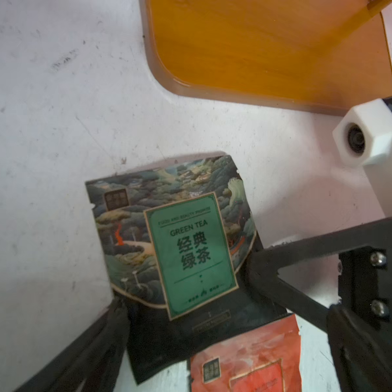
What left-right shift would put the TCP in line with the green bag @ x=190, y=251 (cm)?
1.9 centimeters left.
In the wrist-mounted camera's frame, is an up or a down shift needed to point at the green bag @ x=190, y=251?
Up.
